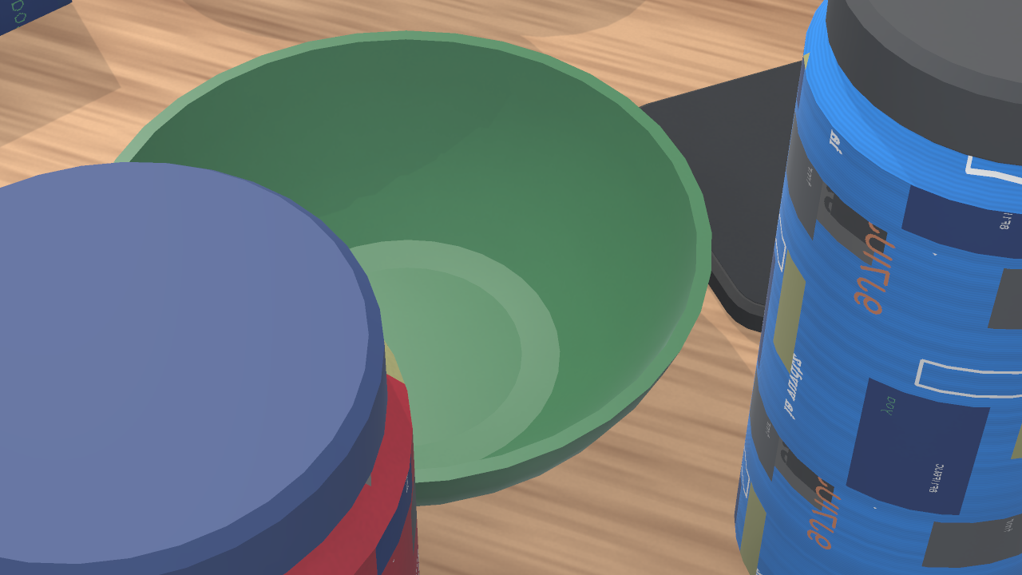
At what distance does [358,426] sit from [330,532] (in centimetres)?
1.5

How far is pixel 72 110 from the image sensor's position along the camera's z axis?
1.567 ft

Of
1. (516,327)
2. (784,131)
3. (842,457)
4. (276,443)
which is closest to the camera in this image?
(276,443)

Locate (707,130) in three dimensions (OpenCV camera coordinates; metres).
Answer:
(0.046, -0.037, 0.462)

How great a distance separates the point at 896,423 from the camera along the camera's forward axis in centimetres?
31.9

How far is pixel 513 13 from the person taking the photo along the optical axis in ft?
1.65

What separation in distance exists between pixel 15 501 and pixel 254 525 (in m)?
0.03

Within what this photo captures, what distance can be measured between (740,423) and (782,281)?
0.09m

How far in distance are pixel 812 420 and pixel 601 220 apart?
10.5 cm

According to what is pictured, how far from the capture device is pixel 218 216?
27.5 cm

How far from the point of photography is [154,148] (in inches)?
16.27

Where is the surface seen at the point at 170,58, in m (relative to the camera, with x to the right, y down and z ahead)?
(-0.085, -0.057, 0.491)

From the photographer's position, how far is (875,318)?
30.6 centimetres

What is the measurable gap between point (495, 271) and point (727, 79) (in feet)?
0.29

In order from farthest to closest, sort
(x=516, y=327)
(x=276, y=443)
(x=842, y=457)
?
(x=516, y=327)
(x=842, y=457)
(x=276, y=443)

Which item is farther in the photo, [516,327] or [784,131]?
[784,131]

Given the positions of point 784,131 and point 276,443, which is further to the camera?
point 784,131

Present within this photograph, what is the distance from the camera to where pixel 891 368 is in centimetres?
31.1

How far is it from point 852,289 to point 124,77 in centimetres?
23.9

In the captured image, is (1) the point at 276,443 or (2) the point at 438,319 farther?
(2) the point at 438,319

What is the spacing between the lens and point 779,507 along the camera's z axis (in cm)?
35.6

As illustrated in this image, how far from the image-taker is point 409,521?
0.910 ft

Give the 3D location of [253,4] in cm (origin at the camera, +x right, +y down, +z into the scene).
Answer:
(-6.6, -7.2, 50.5)
